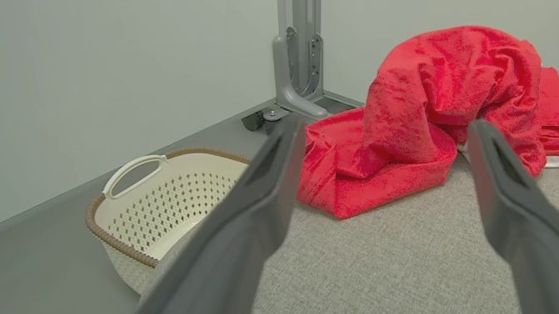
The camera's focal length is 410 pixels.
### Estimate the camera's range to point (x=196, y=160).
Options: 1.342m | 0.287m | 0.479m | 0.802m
0.802m

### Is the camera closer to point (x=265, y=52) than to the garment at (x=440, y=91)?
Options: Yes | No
No

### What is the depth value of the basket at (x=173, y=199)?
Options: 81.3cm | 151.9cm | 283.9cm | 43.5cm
81.3cm

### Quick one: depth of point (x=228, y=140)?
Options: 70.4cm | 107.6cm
107.6cm

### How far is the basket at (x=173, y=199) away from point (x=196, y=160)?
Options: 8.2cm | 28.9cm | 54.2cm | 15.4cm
8.2cm

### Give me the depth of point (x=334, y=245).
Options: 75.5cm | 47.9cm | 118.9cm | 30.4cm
30.4cm

